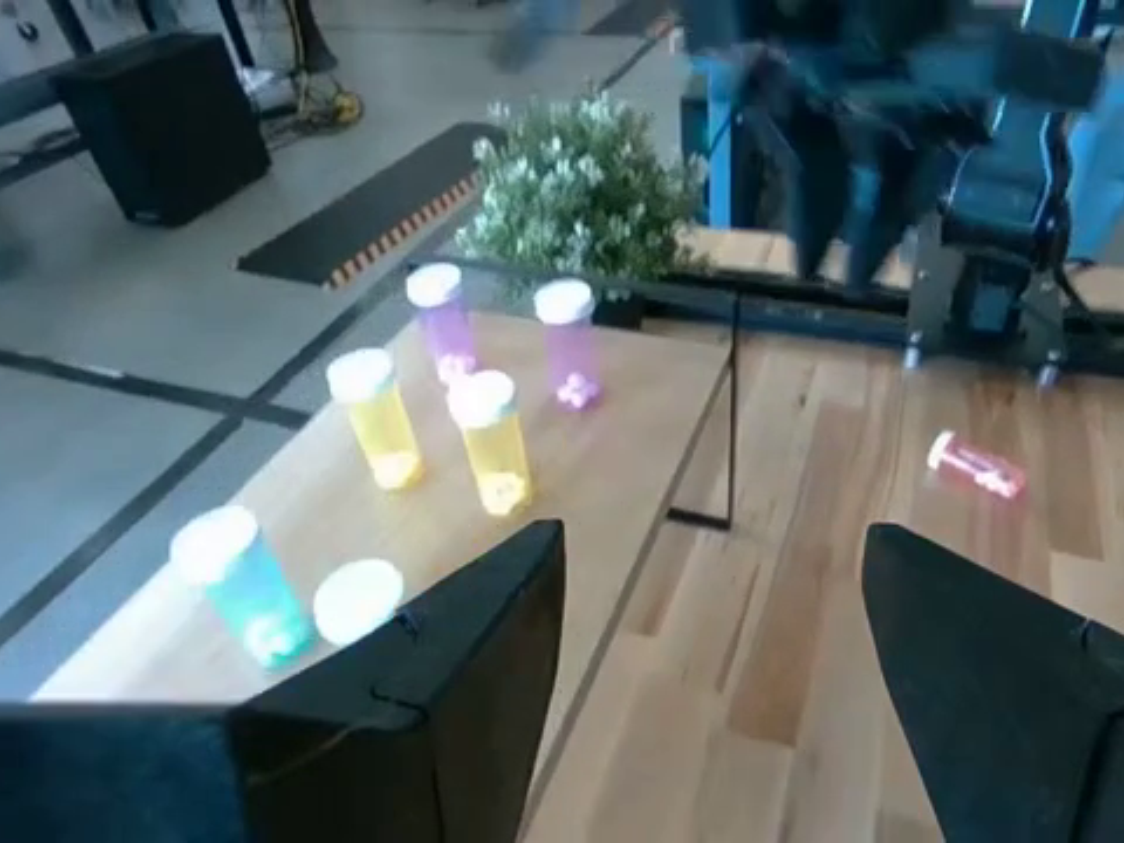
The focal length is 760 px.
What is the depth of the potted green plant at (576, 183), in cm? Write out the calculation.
Physical size ≈ 16.3 cm
Edge pixels: (480, 177), (700, 192)
Size in the image = √((700 − 480)² + (192 − 177)²) = 221 px
Distance = focal length × physical size / size in the image = 760 × 16.3 / 221 = 56.1 cm
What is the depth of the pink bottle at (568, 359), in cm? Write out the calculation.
Physical size ≈ 6.5 cm
Edge pixels: (562, 279), (572, 408)
Size in the image = √((572 − 562)² + (408 − 279)²) = 129 px
Distance = focal length × physical size / size in the image = 760 × 6.5 / 129 = 38.3 cm
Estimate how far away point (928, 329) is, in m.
0.63
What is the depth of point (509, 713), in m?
0.08
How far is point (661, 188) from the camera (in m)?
0.55
